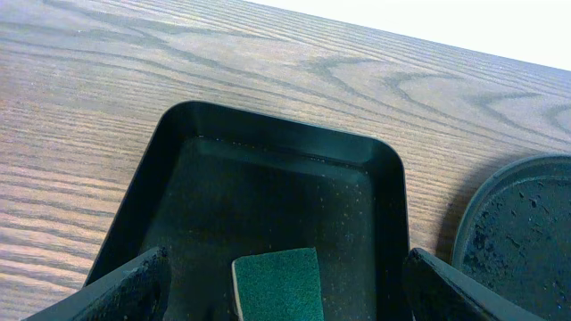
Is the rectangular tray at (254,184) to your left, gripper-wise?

Yes

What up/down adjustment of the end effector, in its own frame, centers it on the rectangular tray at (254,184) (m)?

0.052 down

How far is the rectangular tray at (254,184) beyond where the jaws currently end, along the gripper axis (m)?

0.139

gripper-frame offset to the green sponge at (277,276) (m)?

0.006 left; 0.071 down; 0.059 forward

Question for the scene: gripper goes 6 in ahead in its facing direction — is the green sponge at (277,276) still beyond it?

No

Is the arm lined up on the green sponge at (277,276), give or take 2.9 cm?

No

